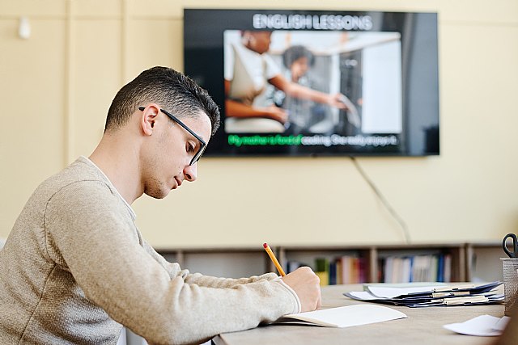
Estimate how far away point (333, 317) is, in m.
1.486
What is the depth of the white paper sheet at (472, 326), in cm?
138.4
